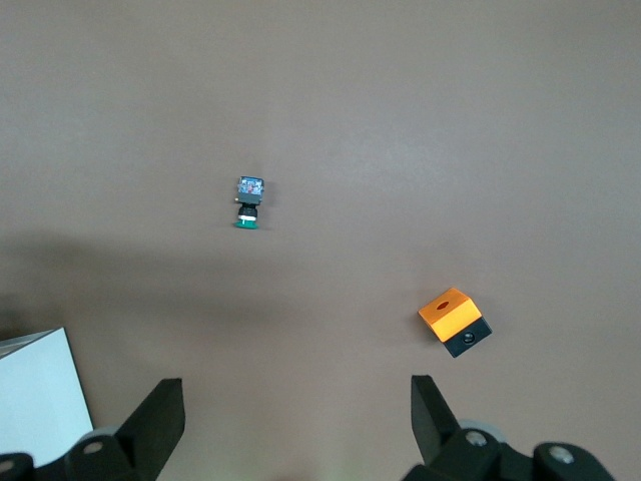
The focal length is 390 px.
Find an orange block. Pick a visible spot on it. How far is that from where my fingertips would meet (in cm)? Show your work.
Where the fingertips would meet: at (297, 383), depth ~ 16.4 cm
Orange block: at (453, 311), depth ~ 57.2 cm
Forward = object depth - fingertip depth = 57.2 - 16.4 = 40.8 cm
Right of the fingertips ~ 20.4 cm
Down from the fingertips ~ 4.2 cm
Straight-line distance = sqrt(forward**2 + right**2 + down**2) = sqrt(40.8**2 + 20.4**2 + 4.2**2) = 45.8 cm
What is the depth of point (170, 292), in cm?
63.5
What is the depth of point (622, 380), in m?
0.67
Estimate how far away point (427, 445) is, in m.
0.13
